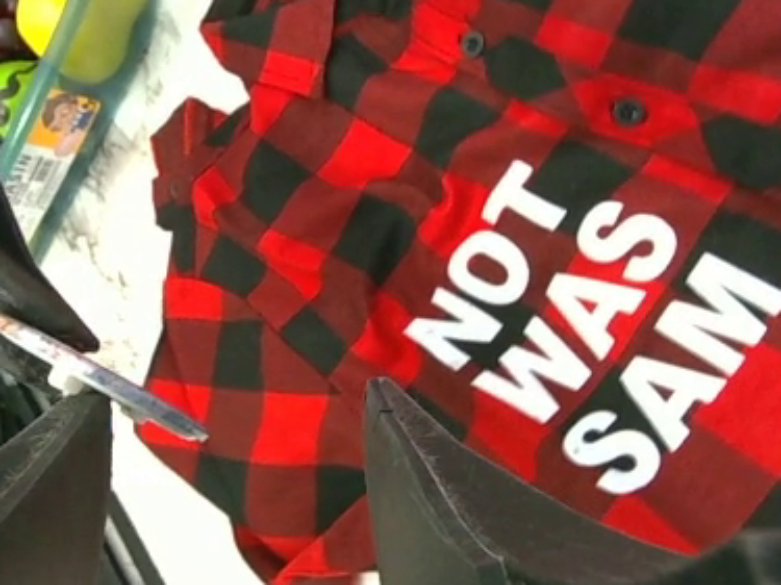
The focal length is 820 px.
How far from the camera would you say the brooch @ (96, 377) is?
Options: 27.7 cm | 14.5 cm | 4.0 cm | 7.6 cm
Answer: 14.5 cm
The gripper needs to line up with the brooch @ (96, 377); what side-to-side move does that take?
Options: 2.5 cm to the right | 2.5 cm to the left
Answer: 2.5 cm to the left
